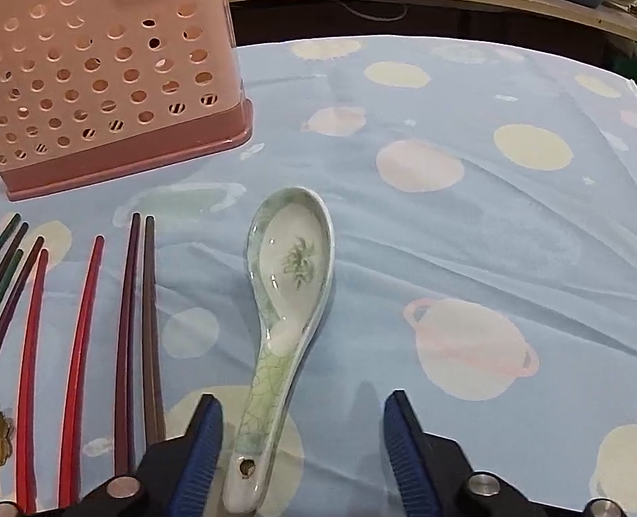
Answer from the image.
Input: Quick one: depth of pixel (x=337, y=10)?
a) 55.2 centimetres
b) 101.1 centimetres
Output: a
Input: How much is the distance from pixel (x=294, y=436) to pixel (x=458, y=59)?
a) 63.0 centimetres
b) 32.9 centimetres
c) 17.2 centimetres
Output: b
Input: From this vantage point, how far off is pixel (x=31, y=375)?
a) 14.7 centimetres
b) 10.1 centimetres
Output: a
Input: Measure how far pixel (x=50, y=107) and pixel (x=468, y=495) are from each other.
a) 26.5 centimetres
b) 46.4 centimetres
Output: a
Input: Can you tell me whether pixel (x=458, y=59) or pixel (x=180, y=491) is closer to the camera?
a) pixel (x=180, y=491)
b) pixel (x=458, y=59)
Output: a
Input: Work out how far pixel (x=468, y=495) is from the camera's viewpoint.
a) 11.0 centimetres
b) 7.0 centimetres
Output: b
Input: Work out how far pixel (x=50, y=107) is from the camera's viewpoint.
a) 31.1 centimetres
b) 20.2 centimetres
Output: b
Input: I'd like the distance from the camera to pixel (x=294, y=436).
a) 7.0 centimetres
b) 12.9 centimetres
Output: b
